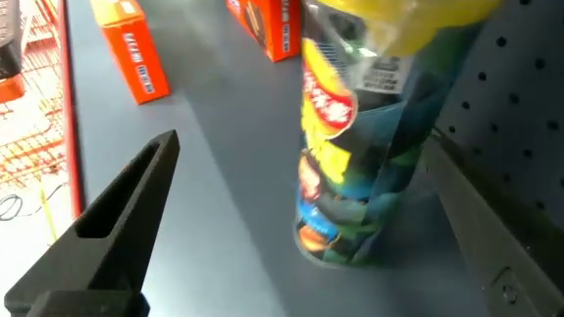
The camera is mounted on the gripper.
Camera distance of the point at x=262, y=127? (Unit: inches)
Maybe 14.5 in.
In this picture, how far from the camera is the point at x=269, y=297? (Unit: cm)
That's 25.3 cm.
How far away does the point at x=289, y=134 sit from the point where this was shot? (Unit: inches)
Depth: 14.2 in.
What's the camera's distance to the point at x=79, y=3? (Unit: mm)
I'd estimate 576 mm.
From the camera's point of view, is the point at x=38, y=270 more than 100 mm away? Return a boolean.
False
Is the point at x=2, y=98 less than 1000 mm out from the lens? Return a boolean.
True
